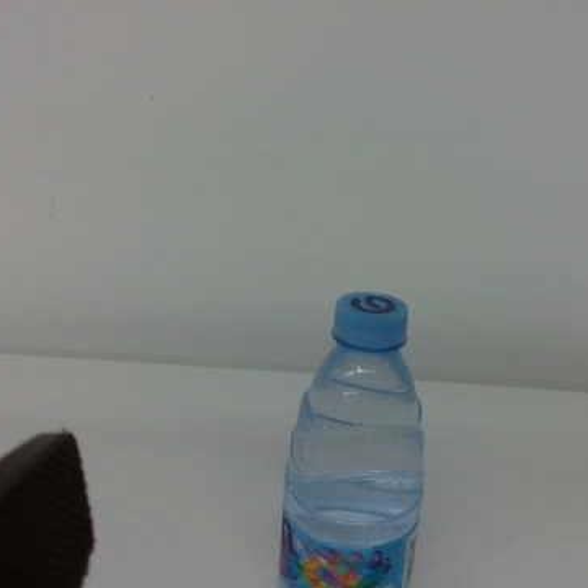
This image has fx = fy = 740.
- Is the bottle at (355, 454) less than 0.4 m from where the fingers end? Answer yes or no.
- yes
